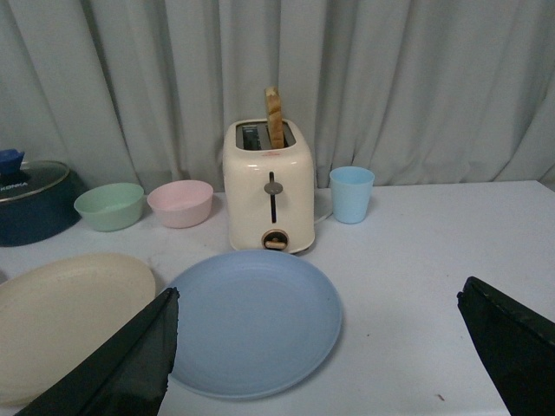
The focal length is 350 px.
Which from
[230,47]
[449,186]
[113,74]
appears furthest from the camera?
[449,186]

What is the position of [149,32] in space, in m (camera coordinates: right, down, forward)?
(-0.199, -0.279, 0.531)

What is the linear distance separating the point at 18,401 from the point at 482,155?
0.816 m

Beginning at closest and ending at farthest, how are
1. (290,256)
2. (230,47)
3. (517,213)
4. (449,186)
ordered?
1. (290,256)
2. (230,47)
3. (517,213)
4. (449,186)

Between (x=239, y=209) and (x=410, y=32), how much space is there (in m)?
0.406

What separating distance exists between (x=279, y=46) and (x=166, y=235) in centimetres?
36.9

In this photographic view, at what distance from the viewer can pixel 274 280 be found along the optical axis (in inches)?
18.99

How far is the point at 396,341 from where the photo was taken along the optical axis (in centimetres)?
39.8

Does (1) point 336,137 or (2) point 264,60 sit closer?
(2) point 264,60

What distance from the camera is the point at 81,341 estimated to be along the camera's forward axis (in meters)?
0.403

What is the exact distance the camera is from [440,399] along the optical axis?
33.9 cm

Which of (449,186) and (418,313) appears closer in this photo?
(418,313)

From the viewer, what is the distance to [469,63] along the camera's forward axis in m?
0.590

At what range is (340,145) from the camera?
665 millimetres

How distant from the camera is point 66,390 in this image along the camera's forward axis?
6.3 cm

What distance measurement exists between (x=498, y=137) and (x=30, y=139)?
35.47 inches

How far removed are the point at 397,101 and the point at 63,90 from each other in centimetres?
58.5

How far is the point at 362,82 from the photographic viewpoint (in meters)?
0.597

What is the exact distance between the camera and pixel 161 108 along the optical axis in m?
0.598

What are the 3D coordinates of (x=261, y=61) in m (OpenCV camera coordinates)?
(-0.027, -0.250, 0.572)

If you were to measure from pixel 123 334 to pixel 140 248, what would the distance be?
1.737 feet

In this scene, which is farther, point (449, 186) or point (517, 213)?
point (449, 186)

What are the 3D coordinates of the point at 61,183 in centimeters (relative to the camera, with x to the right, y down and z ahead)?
(-37.6, -5.0, 59.4)
